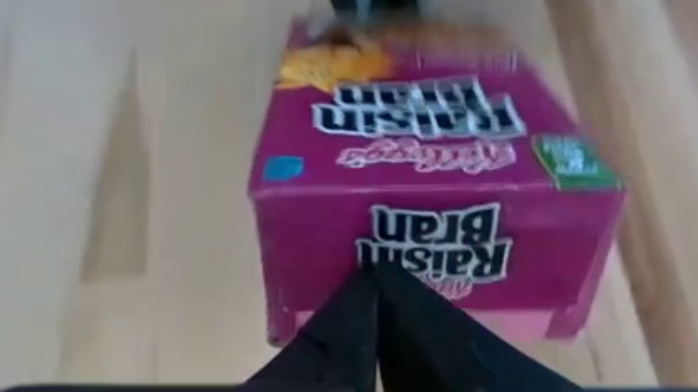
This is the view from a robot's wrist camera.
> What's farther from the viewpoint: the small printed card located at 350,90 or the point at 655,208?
not in this picture
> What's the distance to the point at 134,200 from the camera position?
0.234 m
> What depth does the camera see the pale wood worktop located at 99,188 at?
0.239 m
